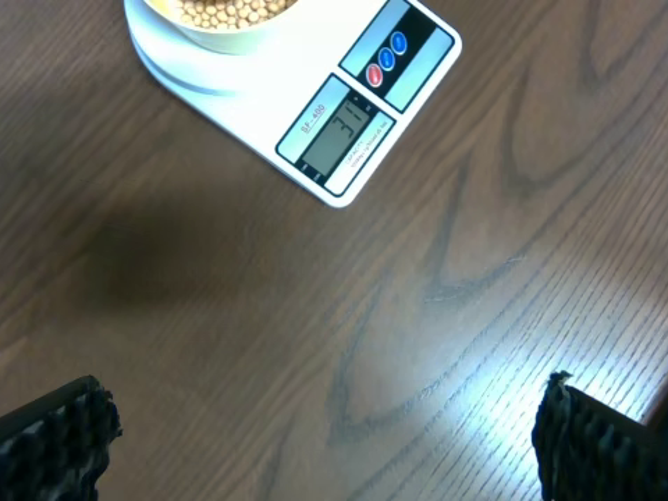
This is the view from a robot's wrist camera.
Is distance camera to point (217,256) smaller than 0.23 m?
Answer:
No
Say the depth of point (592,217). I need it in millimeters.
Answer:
318 mm
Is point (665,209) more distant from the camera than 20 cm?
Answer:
Yes
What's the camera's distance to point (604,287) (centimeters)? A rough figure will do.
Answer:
31 cm
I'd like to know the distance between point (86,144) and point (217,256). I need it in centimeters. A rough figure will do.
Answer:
13 cm
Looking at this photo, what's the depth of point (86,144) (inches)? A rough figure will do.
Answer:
13 in
